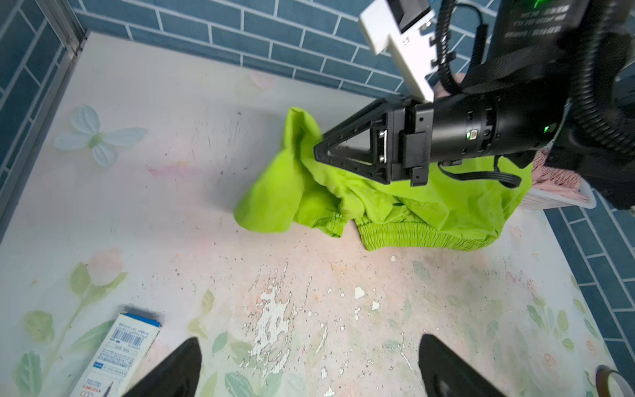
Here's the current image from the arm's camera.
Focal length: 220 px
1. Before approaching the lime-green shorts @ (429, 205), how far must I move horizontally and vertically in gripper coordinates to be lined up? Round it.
Right by 0.22 meters; down by 0.08 meters.
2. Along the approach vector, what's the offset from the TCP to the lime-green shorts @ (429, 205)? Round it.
0.30 meters.
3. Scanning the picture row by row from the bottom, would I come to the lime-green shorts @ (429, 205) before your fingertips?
No.
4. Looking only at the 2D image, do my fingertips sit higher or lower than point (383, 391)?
Higher.
